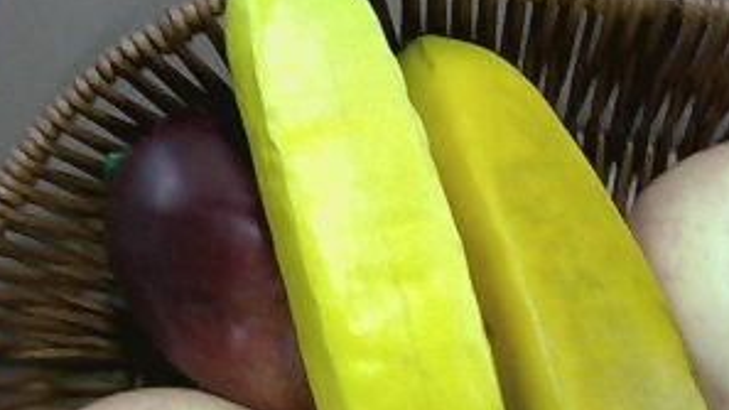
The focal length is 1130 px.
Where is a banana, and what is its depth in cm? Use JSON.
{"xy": [398, 362], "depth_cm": 21.6}
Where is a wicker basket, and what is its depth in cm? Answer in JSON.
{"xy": [654, 74], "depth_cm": 28.5}
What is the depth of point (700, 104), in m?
0.288
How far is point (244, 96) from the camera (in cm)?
24.2
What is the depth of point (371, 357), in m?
0.216
